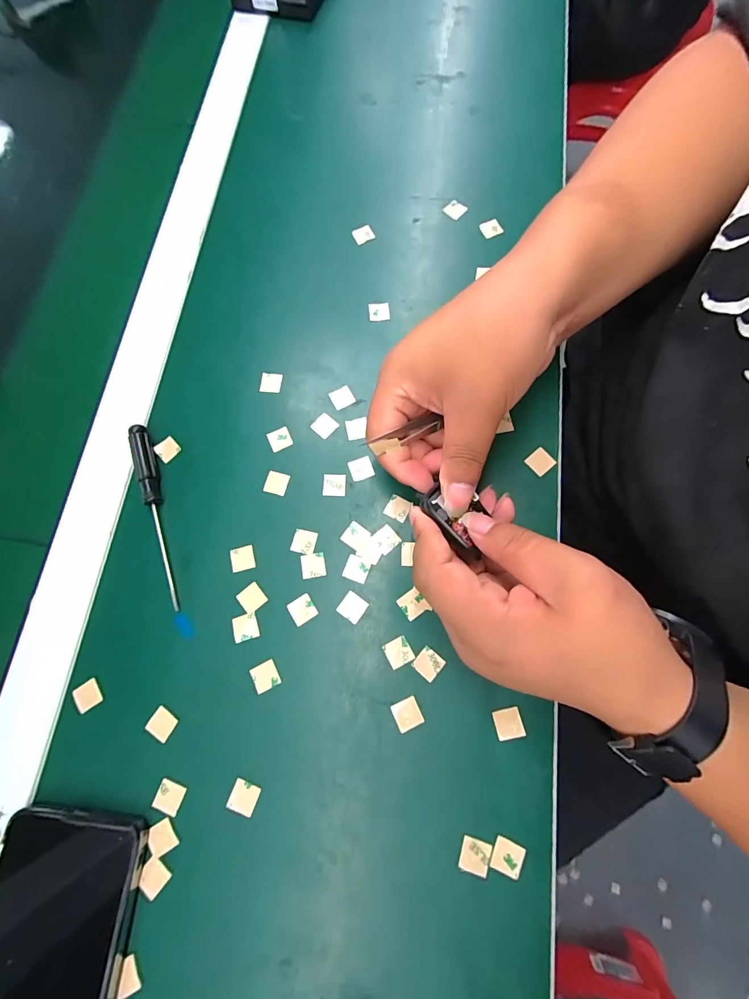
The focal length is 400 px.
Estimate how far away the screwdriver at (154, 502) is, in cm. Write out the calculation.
Opposite edges: (136, 423), (179, 614)
Real size across the view ≈ 13.3 cm
Size in pixels = sqrt((179 - 136)^2 + (614 - 423)^2) = 196 px
Distance = focal length * real size / size in pixels = 400 * 13.3 / 196 = 27.1 cm
